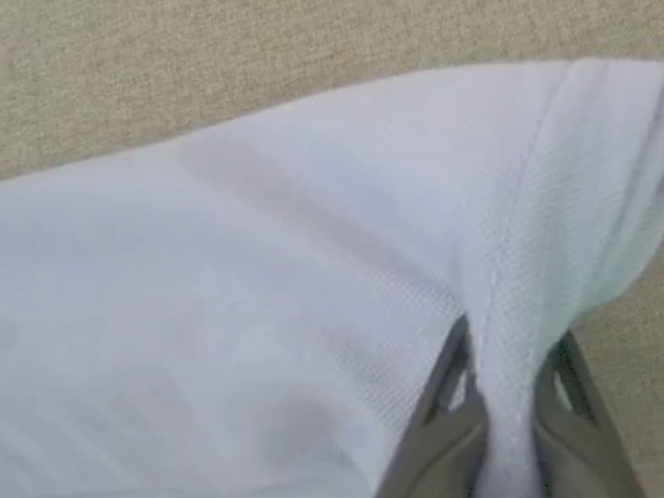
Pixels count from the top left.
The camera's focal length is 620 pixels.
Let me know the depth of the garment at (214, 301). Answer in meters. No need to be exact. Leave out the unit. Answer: 0.19
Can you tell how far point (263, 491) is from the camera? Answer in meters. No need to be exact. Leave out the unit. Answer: 0.20
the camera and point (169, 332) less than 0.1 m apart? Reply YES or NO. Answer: NO.
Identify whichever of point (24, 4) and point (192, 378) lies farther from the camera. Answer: point (24, 4)
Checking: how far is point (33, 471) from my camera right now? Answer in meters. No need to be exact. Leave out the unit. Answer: 0.22
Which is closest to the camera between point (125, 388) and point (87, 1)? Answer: point (125, 388)
